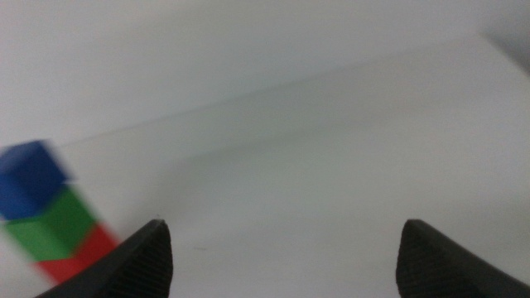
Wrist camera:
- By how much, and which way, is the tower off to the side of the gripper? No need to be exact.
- Roughly 195 mm to the left.
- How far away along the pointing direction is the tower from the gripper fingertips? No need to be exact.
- Still 186 mm.
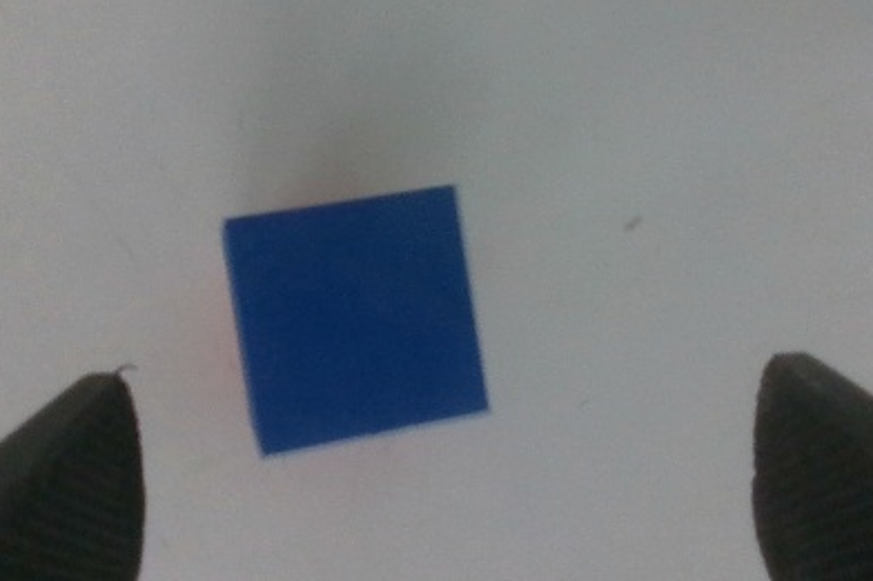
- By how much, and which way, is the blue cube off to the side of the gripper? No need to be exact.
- Roughly 15 mm to the left.
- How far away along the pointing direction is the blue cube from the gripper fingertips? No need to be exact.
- Still 87 mm.
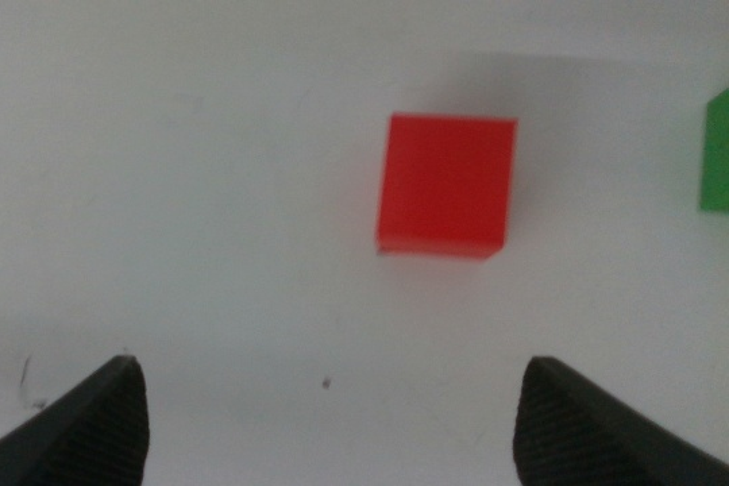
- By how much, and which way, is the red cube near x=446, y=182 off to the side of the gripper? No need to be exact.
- Roughly 52 mm to the right.
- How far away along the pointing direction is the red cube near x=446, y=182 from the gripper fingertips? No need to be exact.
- Still 137 mm.
